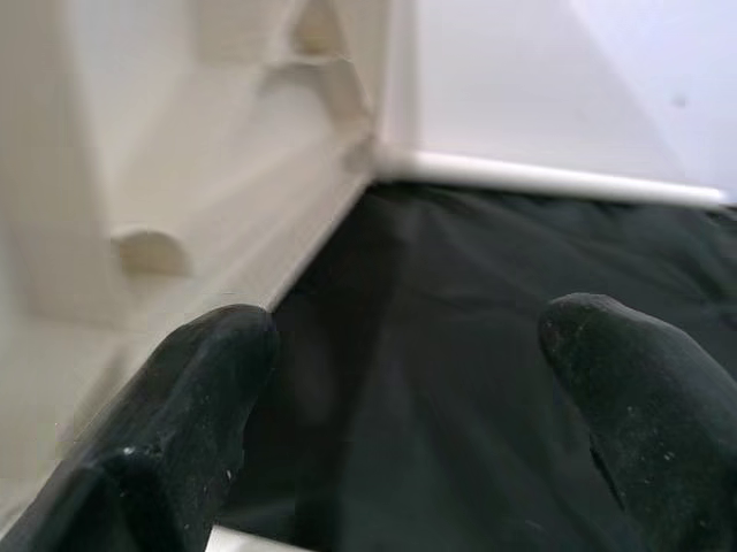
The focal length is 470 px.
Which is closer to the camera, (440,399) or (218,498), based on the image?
(218,498)

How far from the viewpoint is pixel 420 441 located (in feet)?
0.67

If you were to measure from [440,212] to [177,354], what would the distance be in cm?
40.5

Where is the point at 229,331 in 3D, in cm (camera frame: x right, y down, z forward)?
(-2.4, 1.1, 8.1)

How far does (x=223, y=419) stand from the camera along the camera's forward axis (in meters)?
0.07

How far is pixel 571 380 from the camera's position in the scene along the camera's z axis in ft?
0.29

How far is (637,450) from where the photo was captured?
0.226 ft

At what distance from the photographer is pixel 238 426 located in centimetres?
8.3

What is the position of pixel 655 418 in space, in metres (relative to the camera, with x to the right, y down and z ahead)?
(0.041, 0.021, 0.066)

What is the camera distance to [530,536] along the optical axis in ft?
0.54

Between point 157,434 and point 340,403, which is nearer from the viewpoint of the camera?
point 157,434

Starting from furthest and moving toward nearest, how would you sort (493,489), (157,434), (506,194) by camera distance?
(506,194), (493,489), (157,434)

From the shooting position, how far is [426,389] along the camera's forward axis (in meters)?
0.24

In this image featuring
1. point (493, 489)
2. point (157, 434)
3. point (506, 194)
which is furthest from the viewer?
point (506, 194)

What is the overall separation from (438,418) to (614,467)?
151 mm

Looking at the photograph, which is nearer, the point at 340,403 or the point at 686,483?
the point at 686,483

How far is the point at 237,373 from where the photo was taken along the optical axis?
0.265ft

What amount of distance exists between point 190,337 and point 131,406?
0.02 m

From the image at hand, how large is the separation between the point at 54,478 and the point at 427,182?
1.453 feet

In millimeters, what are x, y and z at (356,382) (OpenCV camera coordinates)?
(-6, 58, 239)

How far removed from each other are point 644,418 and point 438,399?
170 millimetres

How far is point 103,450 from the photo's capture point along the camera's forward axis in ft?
0.18
